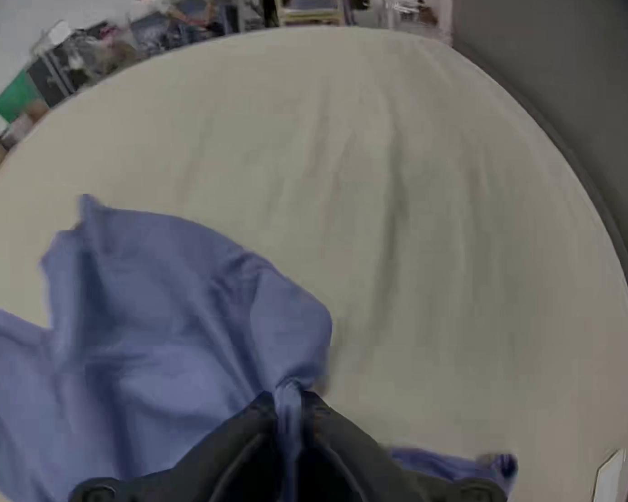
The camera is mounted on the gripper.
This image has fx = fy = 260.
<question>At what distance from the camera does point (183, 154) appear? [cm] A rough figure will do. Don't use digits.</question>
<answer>Thirty centimetres</answer>
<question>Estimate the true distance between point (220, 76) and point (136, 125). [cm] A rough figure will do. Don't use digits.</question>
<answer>Twenty-one centimetres</answer>
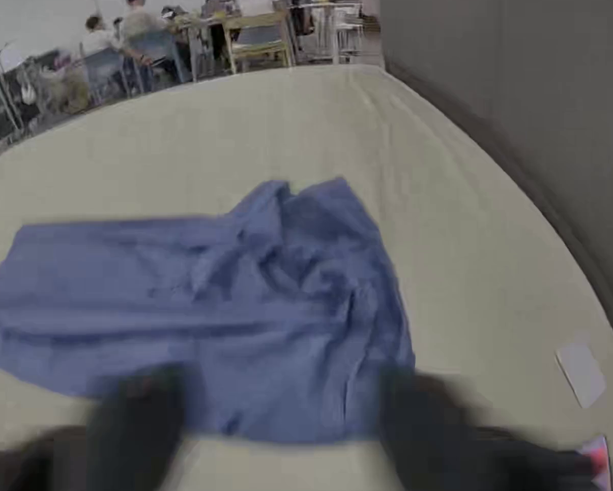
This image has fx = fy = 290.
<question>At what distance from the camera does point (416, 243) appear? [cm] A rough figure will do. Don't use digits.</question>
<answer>Thirty-four centimetres</answer>
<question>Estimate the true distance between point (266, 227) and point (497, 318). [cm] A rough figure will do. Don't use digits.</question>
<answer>Twenty-eight centimetres</answer>
